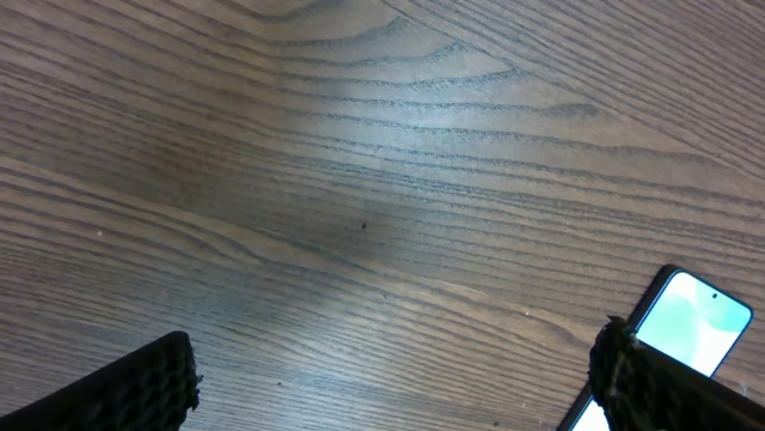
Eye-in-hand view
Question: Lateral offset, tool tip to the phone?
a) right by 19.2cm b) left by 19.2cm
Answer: a

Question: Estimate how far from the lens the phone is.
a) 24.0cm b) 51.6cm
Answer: a

